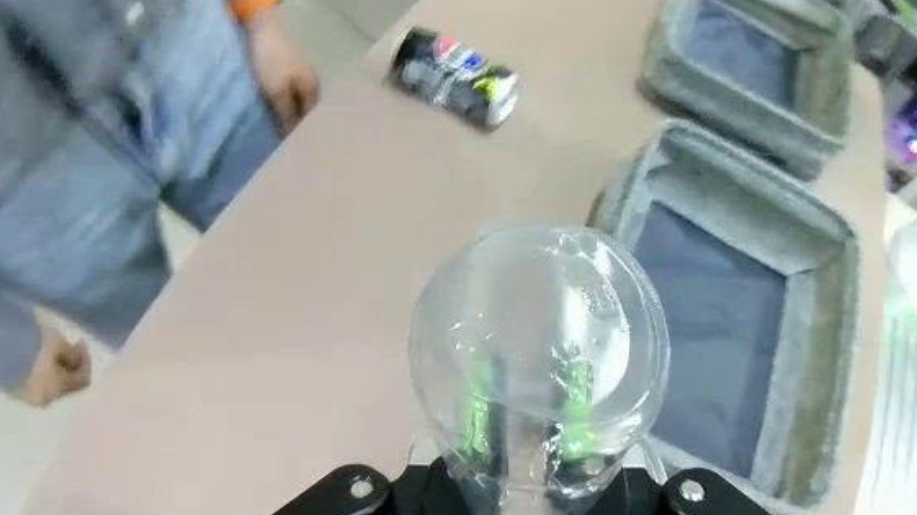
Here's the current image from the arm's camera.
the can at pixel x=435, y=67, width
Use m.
Around 0.060 m
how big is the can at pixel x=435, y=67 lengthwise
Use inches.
Around 4.6 in
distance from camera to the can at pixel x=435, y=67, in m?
Around 0.506 m
